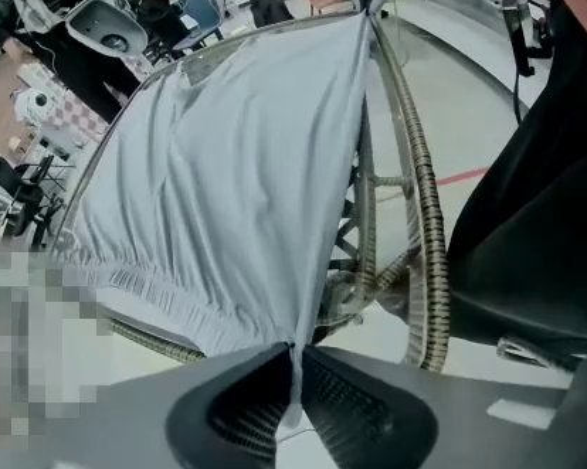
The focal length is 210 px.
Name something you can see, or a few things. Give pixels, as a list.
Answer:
- elastic waistband (165,294)

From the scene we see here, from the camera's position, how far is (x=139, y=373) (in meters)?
0.888

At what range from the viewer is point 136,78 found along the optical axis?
1.055m

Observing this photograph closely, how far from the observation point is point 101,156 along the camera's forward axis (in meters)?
0.373

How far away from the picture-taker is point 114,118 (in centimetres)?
102.5

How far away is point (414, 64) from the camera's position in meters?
1.224

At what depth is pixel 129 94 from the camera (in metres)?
1.057

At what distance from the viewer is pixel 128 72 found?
0.980 metres

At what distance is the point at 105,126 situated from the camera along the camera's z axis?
1.188 metres
